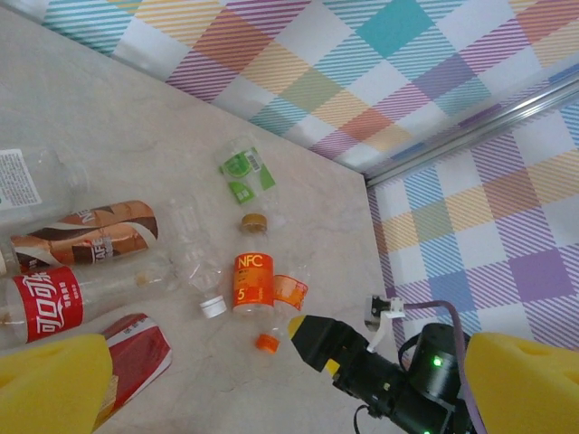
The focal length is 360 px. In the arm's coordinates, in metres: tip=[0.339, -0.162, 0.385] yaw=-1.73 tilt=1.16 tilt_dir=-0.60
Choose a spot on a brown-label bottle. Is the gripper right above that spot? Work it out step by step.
Brown-label bottle: pixel (90, 237)
Going straight down, the gripper lands at: (2, 405)
Error right in the picture ~ 0.015 m
Error up in the picture ~ 0.152 m
Picture right, in the arm's axes = (cos(yaw), sin(yaw)) = (cos(-1.73), sin(-1.73)) = (-0.159, -0.987)
Picture up, in the arm's axes = (-sin(yaw), cos(yaw)) = (0.987, -0.159)
Move = error right * picture right + error up * picture up = 0.015 * (-0.159, -0.987) + 0.152 * (0.987, -0.159) = (0.148, -0.039) m
New position = tip + move = (0.339, -0.162) + (0.148, -0.039) = (0.487, -0.201) m
Distance to move = sqrt(0.148**2 + (-0.039)**2) = 0.153 m
Lined up (within 0.02 m)? 0.153 >= 0.02, so no
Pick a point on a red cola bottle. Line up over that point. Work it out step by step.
Red cola bottle: pixel (54, 303)
Going straight down, the gripper lands at: (2, 405)
Error right in the picture ~ 0.000 m
Error up in the picture ~ 0.079 m
Picture right, in the arm's axes = (cos(yaw), sin(yaw)) = (cos(-1.73), sin(-1.73)) = (-0.159, -0.987)
Picture up, in the arm's axes = (-sin(yaw), cos(yaw)) = (0.987, -0.159)
Move = error right * picture right + error up * picture up = 0.000 * (-0.159, -0.987) + 0.079 * (0.987, -0.159) = (0.078, -0.013) m
New position = tip + move = (0.339, -0.162) + (0.078, -0.013) = (0.417, -0.175) m
Distance to move = sqrt(0.078**2 + (-0.013)**2) = 0.079 m
Lined up before moving (within 0.02 m)? 0.079 >= 0.02, so no
